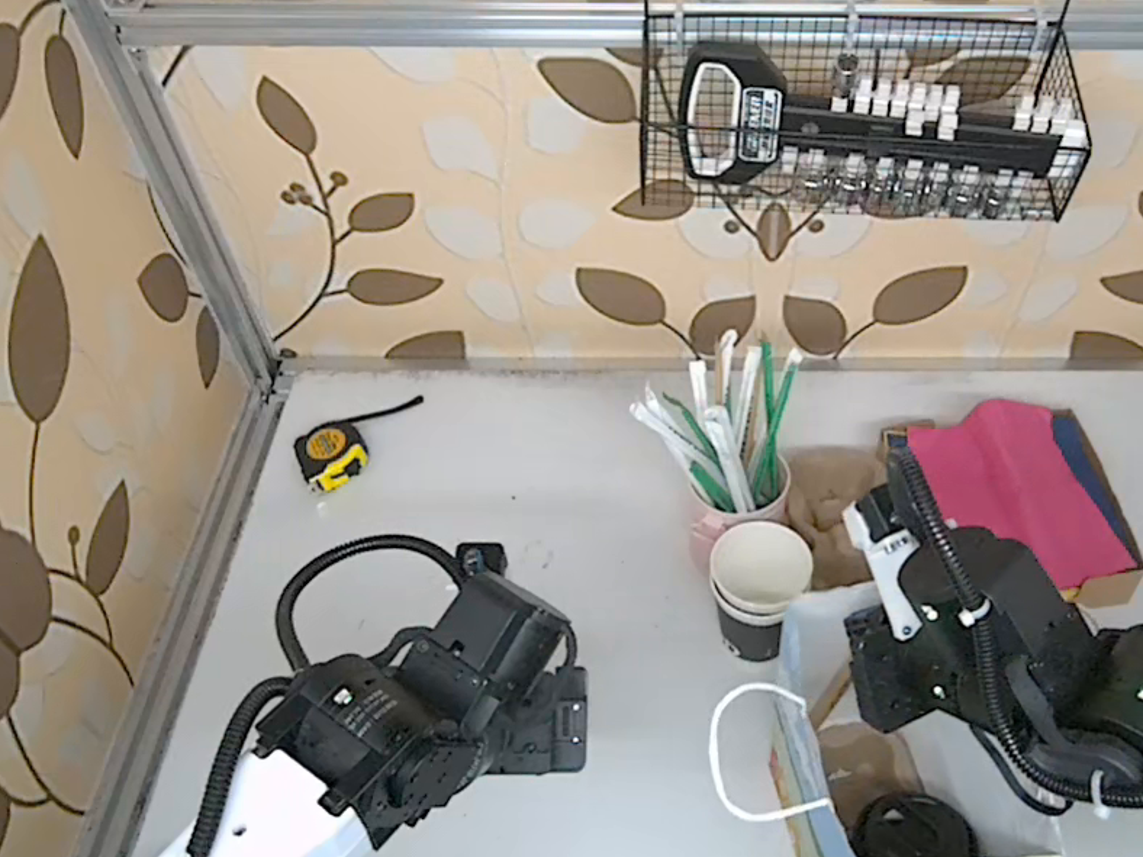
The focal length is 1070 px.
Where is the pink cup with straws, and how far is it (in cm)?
(734, 472), 89.1 cm
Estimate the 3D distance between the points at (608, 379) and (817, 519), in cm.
31.3
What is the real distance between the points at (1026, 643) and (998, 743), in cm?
5.7
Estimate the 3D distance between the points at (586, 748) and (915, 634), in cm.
26.4
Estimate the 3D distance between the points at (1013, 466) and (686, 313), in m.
0.405
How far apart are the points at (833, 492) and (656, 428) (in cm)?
23.9
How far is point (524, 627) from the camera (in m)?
0.581
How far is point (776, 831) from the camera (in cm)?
84.8
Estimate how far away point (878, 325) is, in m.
1.226
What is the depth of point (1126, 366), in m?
1.260
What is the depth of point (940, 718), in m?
0.614
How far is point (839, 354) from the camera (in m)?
1.263
